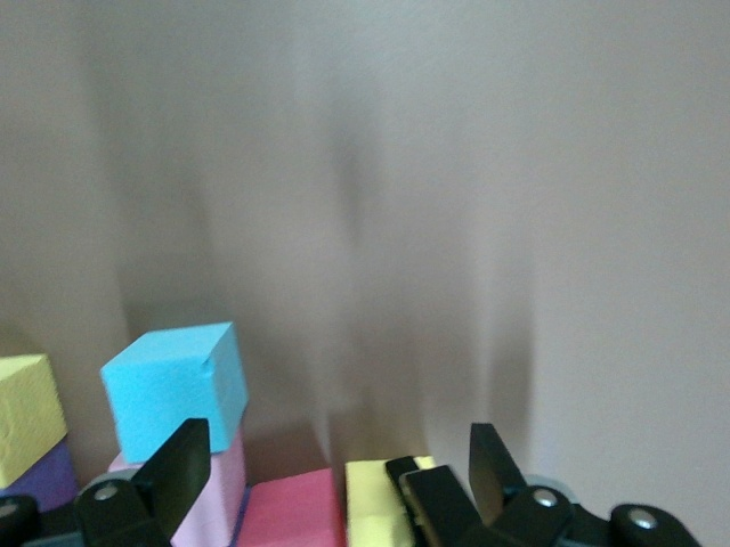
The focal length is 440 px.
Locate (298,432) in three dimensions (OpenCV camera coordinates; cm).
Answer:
(-5.1, 11.1, 31.7)

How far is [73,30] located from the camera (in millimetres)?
255

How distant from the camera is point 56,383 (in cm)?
29.4

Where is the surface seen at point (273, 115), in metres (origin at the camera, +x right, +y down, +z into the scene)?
(-0.059, -0.101, 0.273)

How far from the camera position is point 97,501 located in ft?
0.329

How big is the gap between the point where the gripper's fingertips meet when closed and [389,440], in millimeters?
171

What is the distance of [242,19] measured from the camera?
0.858 feet

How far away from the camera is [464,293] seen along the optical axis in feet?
1.006

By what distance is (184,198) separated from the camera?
0.278 meters

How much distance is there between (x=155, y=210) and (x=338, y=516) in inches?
9.28

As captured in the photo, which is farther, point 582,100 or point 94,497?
point 582,100

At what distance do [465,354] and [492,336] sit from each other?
0.89 inches

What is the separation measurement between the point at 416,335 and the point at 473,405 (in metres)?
0.070

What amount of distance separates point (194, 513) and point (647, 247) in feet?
1.133

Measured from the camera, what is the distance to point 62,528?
10.0 cm

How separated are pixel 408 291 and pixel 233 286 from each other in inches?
4.62

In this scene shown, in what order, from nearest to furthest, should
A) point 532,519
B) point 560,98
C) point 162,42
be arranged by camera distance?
point 532,519 < point 162,42 < point 560,98

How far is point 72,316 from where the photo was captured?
0.286 meters

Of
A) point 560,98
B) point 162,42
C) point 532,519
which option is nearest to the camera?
point 532,519

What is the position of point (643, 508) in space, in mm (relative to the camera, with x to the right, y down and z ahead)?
(61, 51, 97)

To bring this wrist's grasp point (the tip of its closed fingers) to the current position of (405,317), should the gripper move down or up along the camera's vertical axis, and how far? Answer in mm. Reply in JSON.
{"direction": "up", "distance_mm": 35}

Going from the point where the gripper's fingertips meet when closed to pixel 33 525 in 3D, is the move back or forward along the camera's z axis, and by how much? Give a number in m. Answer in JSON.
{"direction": "back", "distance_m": 0.067}

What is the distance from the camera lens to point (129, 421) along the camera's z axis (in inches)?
9.47

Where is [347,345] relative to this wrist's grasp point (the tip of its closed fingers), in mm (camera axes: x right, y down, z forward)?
(-4, -16, 142)

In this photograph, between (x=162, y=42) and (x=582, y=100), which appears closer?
(x=162, y=42)

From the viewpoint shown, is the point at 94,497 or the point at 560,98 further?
the point at 560,98

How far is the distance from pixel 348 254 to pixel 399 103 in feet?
0.334
